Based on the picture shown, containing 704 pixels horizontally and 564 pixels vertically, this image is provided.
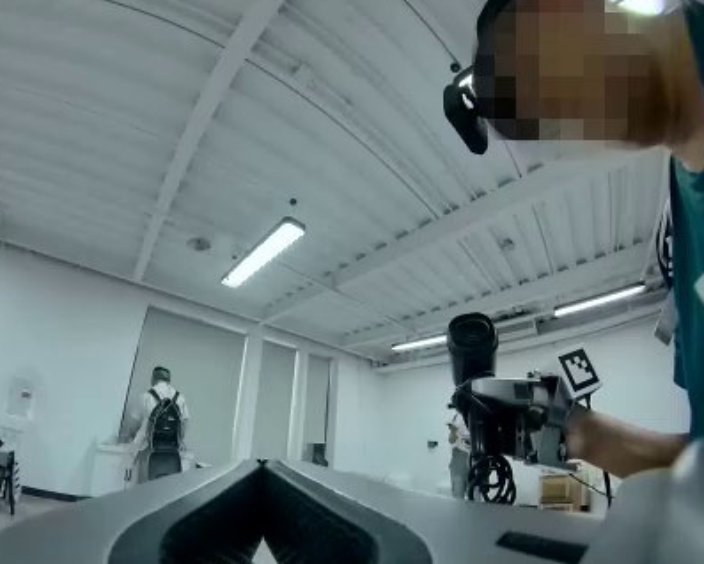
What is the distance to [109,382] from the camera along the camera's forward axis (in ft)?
6.729

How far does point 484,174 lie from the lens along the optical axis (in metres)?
2.031

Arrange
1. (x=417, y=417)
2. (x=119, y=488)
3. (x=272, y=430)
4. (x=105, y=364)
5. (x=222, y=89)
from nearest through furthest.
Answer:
(x=222, y=89) < (x=119, y=488) < (x=105, y=364) < (x=272, y=430) < (x=417, y=417)

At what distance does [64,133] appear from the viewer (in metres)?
1.104

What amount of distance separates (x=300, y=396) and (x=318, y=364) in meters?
0.727

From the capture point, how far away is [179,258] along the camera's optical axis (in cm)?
258.7

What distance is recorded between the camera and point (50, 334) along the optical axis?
1.691 metres

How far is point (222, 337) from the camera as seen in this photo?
3506 mm

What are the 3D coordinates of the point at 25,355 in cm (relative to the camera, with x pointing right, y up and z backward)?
(-336.9, -65.0, -138.5)

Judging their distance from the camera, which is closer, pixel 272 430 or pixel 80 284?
pixel 80 284

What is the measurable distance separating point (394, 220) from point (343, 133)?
947mm

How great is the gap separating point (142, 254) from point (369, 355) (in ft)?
14.007

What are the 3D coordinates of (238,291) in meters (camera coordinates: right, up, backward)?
(-1.519, -0.105, -3.406)

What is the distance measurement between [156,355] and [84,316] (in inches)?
41.29

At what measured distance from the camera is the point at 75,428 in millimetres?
1552

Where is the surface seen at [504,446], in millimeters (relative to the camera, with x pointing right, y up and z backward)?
(215, -202, -313)

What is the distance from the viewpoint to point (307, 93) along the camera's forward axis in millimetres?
1420

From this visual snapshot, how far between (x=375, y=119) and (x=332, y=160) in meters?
0.397

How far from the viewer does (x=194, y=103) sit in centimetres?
131.1

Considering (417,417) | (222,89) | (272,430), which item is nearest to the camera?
(222,89)

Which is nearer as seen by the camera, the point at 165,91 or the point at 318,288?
the point at 165,91

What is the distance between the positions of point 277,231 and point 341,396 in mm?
3666

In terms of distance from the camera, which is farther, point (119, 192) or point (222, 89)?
point (119, 192)
